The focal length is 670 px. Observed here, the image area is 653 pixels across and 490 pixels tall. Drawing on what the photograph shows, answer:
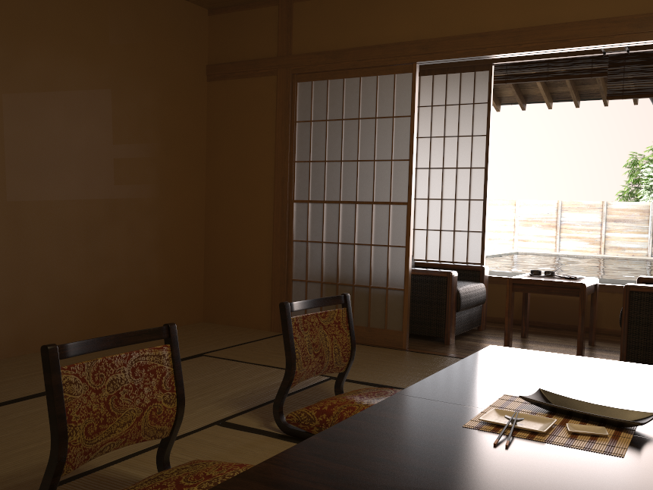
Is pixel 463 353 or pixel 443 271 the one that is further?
pixel 443 271

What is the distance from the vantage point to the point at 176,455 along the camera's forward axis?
8.19 ft

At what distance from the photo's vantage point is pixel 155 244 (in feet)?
16.4

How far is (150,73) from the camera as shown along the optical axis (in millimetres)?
4889

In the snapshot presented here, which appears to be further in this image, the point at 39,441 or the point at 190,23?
the point at 190,23

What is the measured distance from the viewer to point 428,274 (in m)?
4.86

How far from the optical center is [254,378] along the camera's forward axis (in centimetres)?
368

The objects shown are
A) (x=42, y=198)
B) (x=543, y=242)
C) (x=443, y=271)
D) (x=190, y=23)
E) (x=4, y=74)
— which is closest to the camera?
(x=4, y=74)

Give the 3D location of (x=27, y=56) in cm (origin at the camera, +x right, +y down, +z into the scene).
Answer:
(-178, -112, 405)

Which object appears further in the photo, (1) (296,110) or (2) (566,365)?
(1) (296,110)

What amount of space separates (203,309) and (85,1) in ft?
8.00

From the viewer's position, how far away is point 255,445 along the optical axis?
8.60 feet

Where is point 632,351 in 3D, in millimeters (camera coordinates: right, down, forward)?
(1912, 667, 4167)

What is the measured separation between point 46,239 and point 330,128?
5.10 m

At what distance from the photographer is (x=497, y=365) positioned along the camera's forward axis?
2.53 metres

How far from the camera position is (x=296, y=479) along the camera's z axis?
1397 mm

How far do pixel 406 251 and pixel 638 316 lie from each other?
4.95 feet

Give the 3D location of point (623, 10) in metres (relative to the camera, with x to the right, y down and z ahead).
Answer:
(1.70, -1.34, 3.83)

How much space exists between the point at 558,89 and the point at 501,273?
2098 millimetres

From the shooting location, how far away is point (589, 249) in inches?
444

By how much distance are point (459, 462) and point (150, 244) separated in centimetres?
383

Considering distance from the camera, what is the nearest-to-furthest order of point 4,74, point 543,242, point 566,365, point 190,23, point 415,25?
point 566,365 < point 4,74 < point 415,25 < point 190,23 < point 543,242

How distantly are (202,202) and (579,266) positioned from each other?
5113 millimetres
